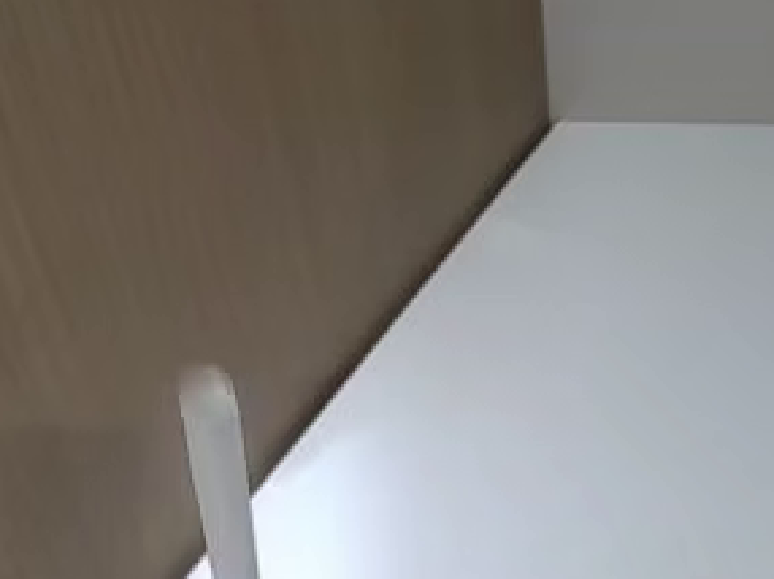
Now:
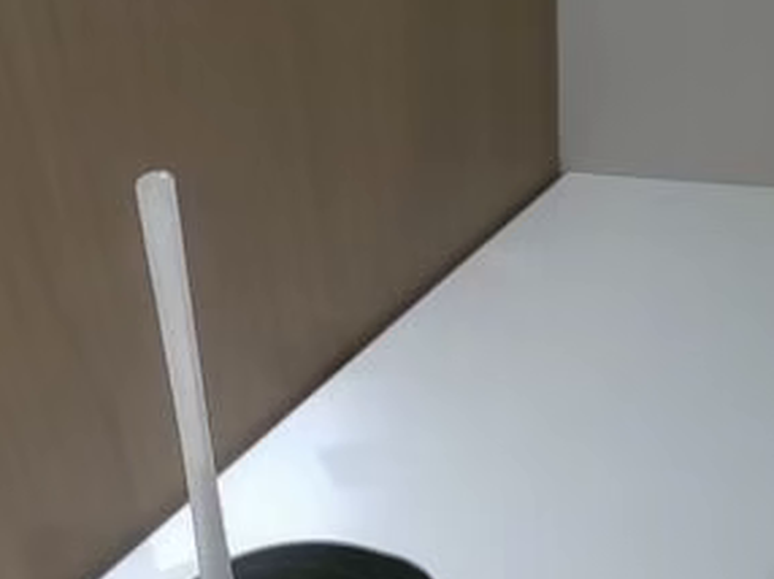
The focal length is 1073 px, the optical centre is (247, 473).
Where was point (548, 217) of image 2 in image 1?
[545, 175]
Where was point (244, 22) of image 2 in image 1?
[207, 19]
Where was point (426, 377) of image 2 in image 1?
[437, 386]
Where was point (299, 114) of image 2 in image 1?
[276, 112]
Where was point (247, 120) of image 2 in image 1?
[220, 130]
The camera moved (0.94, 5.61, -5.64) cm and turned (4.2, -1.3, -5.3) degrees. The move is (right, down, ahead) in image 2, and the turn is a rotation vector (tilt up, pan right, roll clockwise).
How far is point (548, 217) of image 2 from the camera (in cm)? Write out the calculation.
Match in image 1: (545, 175)
Lens distortion: small
Without the rotation = (545, 175) rotated by (-4.2, 1.3, 5.3) degrees = (589, 286)
Parallax in y = 286 - 217 = 69 px
Pixels from centre = 286 - 473 = -187 px
Depth = (focal length · move down - pixels from centre · move ahead) / parallax = (1073 · 5.61 - (-187) · (-5.64)) / 69 = (6019.53 - 1054.68) / 69 = 4964.85 / 69 = 72.0 cm
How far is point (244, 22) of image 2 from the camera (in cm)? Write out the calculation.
Match in image 1: (207, 19)
Lens distortion: small
Without the rotation = (207, 19) rotated by (-4.2, 1.3, 5.3) degrees = (269, 108)
Parallax in y = 108 - 22 = 86 px
Pixels from centre = 108 - 473 = -365 px
Depth = (focal length · move down - pixels from centre · move ahead) / parallax = (1073 · 5.61 - (-365) · (-5.64)) / 86 = (6019.53 - 2058.6) / 86 = 3960.93 / 86 = 46.1 cm
